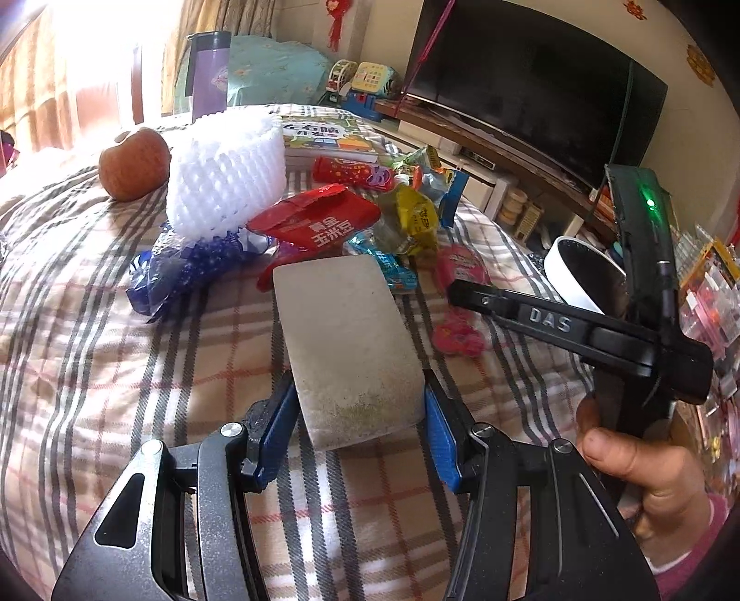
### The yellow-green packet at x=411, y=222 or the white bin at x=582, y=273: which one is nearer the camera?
the yellow-green packet

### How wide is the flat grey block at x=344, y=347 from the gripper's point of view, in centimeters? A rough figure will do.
5 cm

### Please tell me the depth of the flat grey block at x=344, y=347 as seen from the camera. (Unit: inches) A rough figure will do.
4 in

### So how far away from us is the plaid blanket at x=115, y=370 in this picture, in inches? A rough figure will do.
5 in

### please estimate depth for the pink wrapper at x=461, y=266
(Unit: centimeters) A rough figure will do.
21 cm

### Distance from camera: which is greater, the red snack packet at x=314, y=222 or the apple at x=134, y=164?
the apple

